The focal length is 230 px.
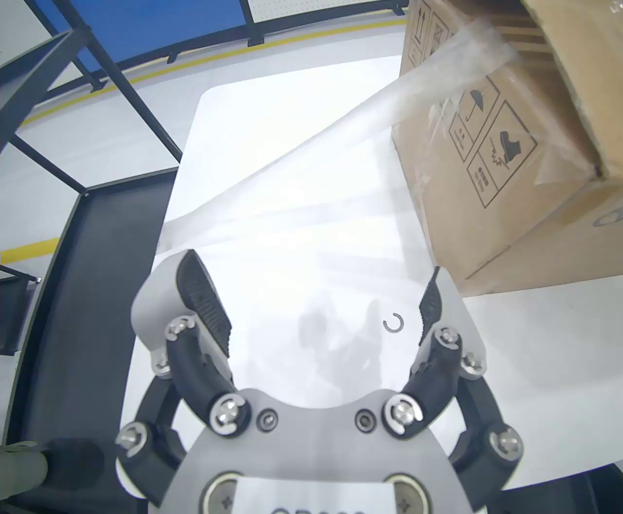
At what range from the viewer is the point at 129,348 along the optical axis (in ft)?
1.45

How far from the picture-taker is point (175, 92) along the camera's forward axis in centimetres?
161.5

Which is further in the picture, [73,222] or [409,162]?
[73,222]

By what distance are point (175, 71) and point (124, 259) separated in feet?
6.71

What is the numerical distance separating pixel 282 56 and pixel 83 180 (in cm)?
155.4

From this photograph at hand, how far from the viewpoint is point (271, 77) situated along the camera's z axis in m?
0.42

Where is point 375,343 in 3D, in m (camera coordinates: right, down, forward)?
(0.054, 0.079, 0.212)

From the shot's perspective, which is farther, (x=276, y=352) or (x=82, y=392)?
(x=82, y=392)

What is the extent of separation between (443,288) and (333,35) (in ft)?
7.64

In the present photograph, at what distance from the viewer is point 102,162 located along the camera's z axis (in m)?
1.32

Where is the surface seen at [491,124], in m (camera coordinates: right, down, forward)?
(0.095, -0.073, 0.121)

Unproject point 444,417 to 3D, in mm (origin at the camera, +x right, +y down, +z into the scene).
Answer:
(103, 131, 183)

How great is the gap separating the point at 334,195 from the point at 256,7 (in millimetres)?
2295

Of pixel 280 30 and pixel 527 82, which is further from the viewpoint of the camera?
pixel 280 30

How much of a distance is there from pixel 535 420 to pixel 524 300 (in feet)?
0.33

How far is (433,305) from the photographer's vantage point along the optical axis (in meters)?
0.11

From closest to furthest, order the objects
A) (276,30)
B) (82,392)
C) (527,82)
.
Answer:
(527,82) < (82,392) < (276,30)

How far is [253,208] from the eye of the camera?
297 mm

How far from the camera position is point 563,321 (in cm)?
19.7

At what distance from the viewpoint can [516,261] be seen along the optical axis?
144 mm

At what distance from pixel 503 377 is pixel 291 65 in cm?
203.7

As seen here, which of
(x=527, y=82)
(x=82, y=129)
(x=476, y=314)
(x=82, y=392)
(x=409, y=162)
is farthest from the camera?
(x=82, y=129)

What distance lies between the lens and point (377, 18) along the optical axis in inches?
67.97
